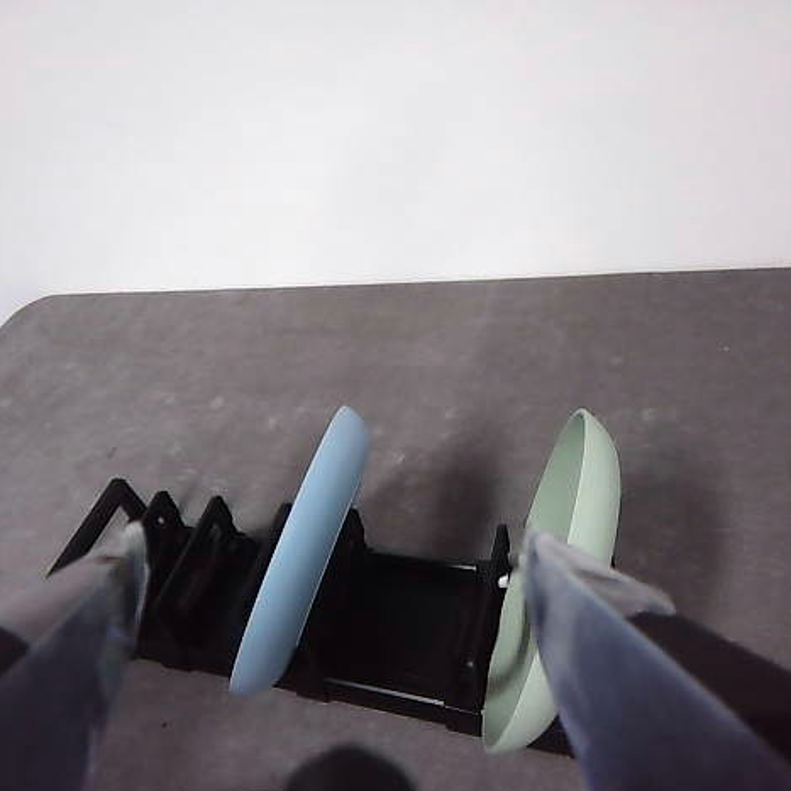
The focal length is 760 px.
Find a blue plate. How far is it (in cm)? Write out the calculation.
Position in the image: (298, 549)
Opposite edges: (249, 691), (355, 414)
Size in the image = √((355 − 249)² + (691 − 414)²) = 297 px
Real size ≈ 17.7 cm
Depth = focal length × real size ÷ size in the image = 760 × 17.7 ÷ 297 = 45.3 cm
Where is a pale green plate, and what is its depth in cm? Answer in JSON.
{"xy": [597, 495], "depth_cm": 36.9}
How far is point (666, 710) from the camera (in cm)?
8.8
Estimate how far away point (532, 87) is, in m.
0.68
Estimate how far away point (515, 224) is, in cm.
77.7
